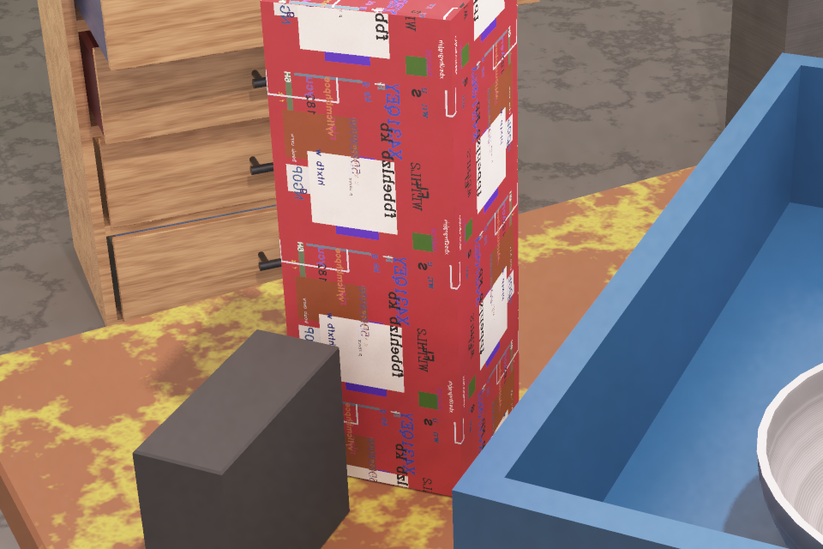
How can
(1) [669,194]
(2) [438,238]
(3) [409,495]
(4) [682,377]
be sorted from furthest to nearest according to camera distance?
1. (1) [669,194]
2. (4) [682,377]
3. (3) [409,495]
4. (2) [438,238]

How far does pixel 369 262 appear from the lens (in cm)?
60.5

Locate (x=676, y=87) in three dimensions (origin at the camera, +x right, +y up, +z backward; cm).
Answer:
(42.0, 29.5, -270.7)

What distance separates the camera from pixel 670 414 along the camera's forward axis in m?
0.680

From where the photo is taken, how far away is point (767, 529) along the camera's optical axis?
0.614 metres

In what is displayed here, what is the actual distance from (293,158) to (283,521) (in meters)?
0.125

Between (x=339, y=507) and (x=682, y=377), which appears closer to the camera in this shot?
(x=339, y=507)

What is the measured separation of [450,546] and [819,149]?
0.314 metres

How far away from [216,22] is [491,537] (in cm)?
133.5

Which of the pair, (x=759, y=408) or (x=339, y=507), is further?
(x=759, y=408)

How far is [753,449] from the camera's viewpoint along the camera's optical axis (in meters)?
0.657

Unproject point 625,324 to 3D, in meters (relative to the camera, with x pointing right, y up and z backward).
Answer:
(0.077, -0.018, -0.615)

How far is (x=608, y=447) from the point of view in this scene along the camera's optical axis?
62.5cm

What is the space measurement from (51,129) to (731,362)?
6.800ft

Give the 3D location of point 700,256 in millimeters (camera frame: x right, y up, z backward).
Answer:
(118, 7, -697)

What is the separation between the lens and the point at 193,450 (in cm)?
54.7

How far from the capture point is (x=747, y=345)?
2.375 ft

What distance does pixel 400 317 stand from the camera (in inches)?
24.06

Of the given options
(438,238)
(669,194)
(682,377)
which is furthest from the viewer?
(669,194)

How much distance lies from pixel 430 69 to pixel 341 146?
0.046 m

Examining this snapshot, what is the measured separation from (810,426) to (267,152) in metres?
1.490

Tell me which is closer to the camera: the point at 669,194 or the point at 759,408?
the point at 759,408

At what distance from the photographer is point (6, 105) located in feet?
8.982
